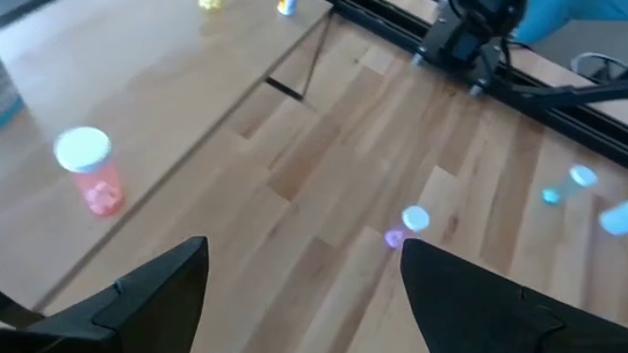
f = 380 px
Prompt: Hit the pink vial at <84, 143> from its left side, as seen in the image: would it move toward the picture's middle?
Response: yes

Prompt: If the pink vial at <84, 143> were dragged vertically to the bottom of the photo, would the bottom-right quarter contain it?
Response: no

